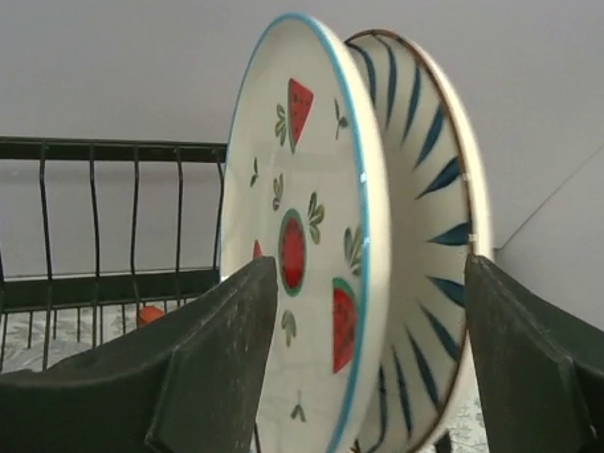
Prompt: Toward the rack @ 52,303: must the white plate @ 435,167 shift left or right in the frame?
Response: left

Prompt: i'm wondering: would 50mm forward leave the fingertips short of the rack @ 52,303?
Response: yep

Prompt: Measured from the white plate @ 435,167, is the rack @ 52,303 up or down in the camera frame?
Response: down

